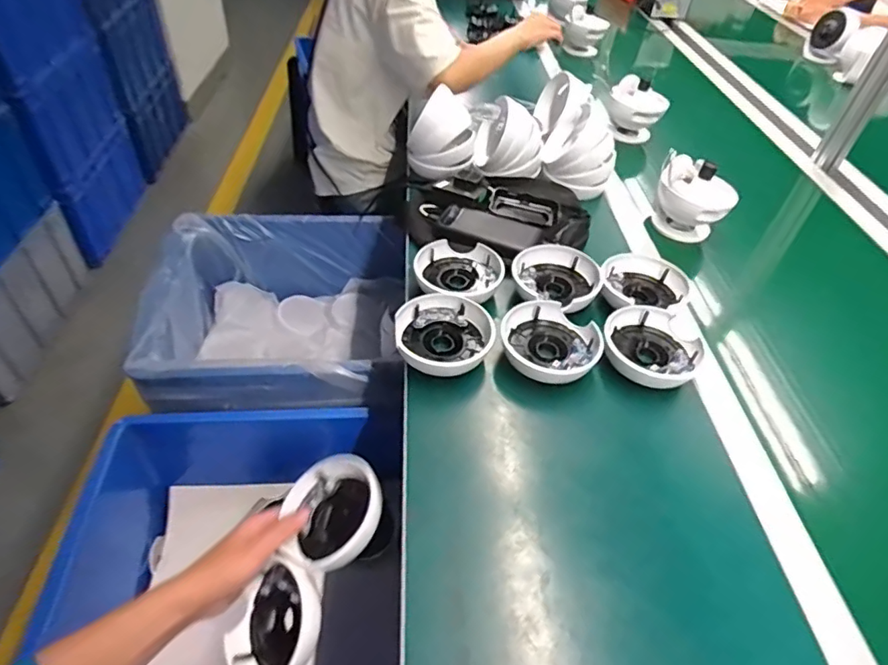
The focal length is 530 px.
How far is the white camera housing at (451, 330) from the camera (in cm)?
63.9
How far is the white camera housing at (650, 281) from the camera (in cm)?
73.9
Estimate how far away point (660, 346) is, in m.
0.644
